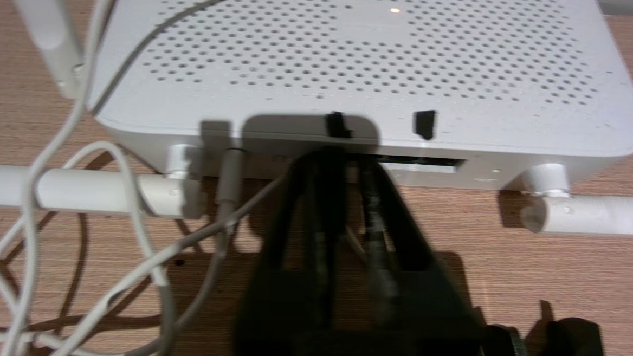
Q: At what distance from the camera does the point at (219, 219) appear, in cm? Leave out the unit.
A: 11.4
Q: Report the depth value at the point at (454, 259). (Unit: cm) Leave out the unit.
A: 14.0
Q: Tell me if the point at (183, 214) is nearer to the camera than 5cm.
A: no
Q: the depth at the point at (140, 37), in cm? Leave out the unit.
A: 12.6
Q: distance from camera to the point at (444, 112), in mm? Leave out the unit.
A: 124
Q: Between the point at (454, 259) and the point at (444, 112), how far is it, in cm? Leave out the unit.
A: 5.8
